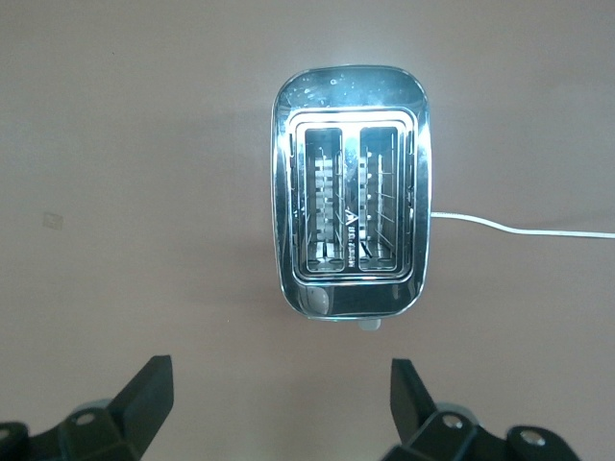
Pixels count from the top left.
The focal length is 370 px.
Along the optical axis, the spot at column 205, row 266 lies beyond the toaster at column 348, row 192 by 202 mm.
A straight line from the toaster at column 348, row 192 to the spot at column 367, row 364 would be 337 mm long.
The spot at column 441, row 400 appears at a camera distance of 591 mm.
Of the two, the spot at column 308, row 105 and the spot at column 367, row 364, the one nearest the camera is the spot at column 308, row 105.
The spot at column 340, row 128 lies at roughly 352 mm from the camera.
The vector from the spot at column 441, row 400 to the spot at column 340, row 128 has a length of 476 mm.
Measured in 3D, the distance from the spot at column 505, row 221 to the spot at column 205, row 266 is 452 mm.
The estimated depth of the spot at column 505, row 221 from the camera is 544 mm.
